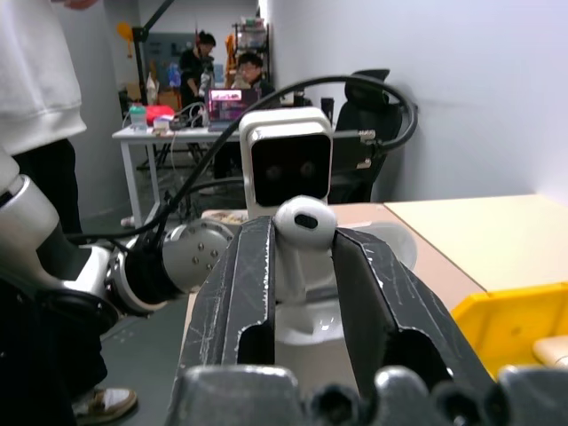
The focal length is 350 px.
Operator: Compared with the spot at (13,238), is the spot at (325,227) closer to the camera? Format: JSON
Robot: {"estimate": true}
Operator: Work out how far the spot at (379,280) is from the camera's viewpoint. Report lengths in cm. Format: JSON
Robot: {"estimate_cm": 6.8}
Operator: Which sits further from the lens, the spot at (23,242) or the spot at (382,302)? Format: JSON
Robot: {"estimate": "spot at (23,242)"}
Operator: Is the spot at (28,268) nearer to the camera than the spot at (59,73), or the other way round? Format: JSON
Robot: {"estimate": "spot at (28,268)"}
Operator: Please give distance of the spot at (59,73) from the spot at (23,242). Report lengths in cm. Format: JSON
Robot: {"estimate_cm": 62.2}
